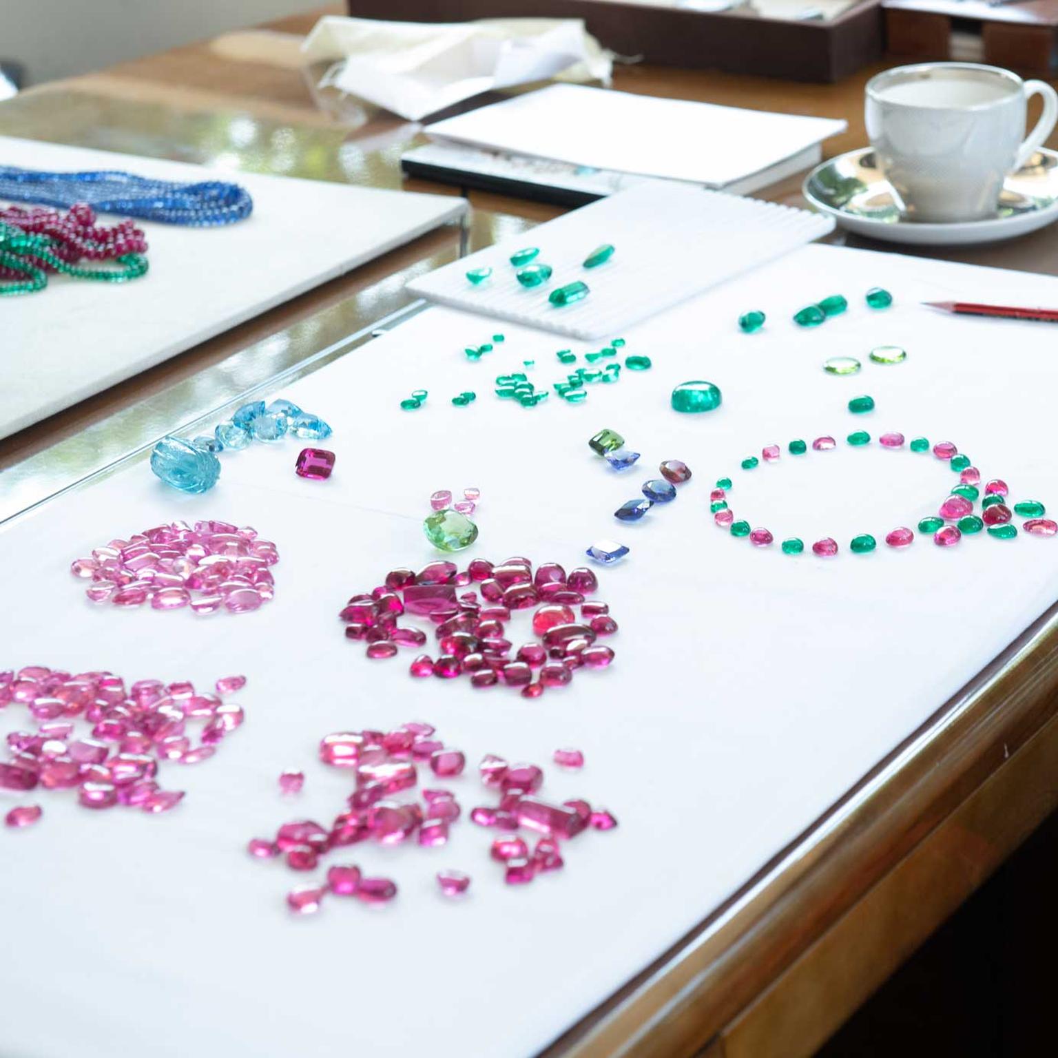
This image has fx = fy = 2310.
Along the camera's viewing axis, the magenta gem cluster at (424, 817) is 65.0 cm out.
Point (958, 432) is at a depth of 83.0 cm.
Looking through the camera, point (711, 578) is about 74.7 cm away.
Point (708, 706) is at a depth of 68.6 cm.
